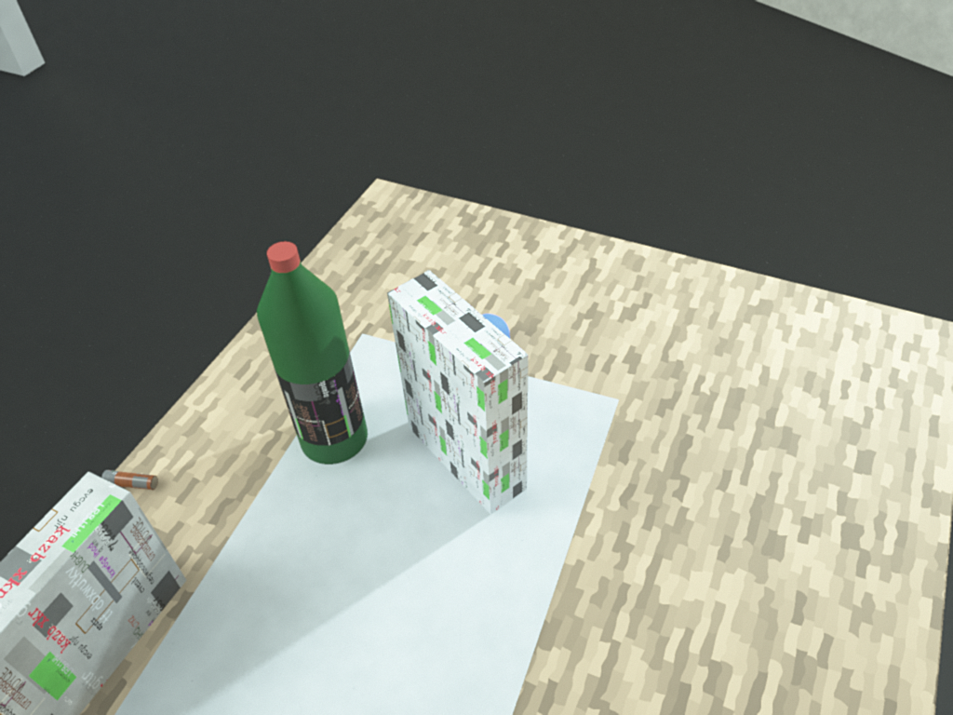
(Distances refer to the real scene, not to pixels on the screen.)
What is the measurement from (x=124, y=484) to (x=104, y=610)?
223mm

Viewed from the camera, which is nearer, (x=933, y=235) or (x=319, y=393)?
(x=319, y=393)

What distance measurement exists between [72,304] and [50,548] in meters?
1.861

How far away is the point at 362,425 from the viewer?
3.346 ft

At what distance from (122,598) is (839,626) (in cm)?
74.7

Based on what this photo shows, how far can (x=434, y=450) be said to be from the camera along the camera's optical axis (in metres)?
1.016

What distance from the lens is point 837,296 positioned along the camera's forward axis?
119.1cm

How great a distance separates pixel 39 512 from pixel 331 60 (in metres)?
2.171

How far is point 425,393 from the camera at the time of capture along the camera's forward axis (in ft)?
3.075

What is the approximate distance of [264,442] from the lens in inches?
41.42

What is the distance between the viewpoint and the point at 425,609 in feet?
2.910

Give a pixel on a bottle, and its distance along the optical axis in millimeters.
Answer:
(312, 358), 880 millimeters

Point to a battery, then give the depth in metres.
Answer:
(131, 479), 1.000 metres

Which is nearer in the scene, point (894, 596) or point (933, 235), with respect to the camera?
point (894, 596)

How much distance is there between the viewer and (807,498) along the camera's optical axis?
964 mm

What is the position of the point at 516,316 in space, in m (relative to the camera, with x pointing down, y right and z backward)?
(-0.061, 0.058, -1.190)

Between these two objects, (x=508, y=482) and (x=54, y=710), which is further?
(x=508, y=482)

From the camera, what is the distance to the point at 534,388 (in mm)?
1093

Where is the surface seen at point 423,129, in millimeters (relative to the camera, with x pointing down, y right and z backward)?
(-829, -191, -2959)
